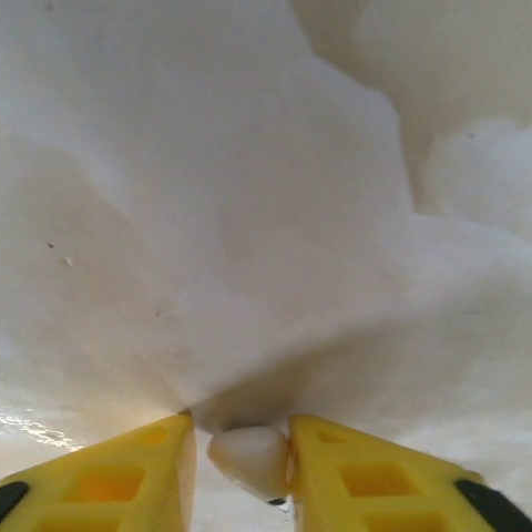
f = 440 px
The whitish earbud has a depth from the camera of 3 in.
